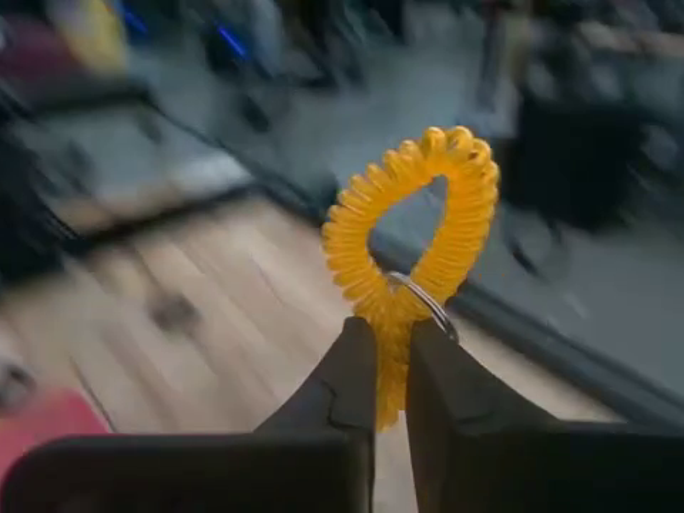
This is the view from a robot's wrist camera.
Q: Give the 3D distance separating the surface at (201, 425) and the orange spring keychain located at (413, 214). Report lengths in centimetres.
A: My estimate is 210.5 cm.
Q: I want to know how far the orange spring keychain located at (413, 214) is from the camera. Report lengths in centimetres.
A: Roughly 241.9 cm.
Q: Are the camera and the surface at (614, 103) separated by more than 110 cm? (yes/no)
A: yes
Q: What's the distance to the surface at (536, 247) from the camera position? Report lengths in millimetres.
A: 2344 mm or so.
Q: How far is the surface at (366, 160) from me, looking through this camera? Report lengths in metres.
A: Estimated at 2.952 m.
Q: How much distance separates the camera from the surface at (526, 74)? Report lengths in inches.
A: Close to 90.2 in.
